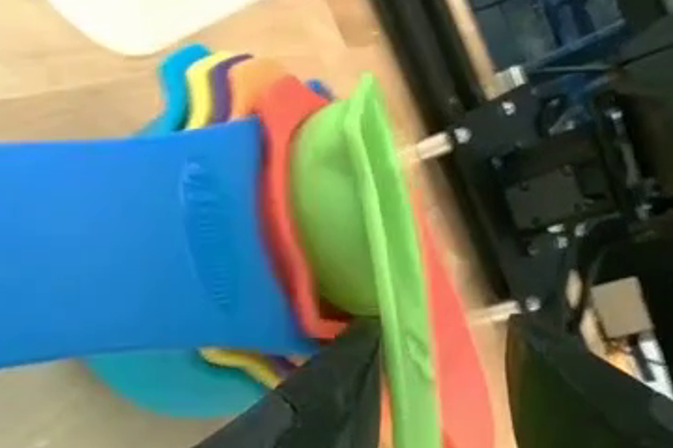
Identify whether the end effector should move up or down in the wrist image to point at the green measuring cup. Reply in plain English.
Answer:
Camera frame says up.
lateral delta fingertips to the long blue handle seen at (77, 251)
Reply in plain English.
Answer:
Close to 5.6 centimetres left.
How far apart sideways are the gripper tips and the green measuring cup, and in what direction? Reply in plain English.
Answer:
Close to 1.6 centimetres left.
Give the along-axis distance from the fingertip plane to the green measuring cup. Reply in plain English.
Answer:
It's 1.5 centimetres.
